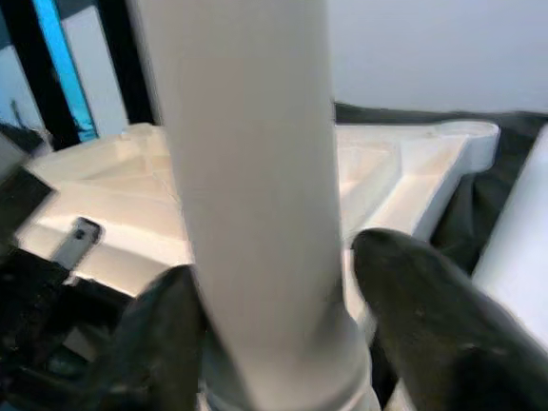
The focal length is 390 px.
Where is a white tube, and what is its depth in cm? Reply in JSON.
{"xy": [240, 66], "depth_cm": 6.2}
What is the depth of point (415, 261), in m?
0.08
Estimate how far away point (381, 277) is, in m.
0.08
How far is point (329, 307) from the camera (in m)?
0.08
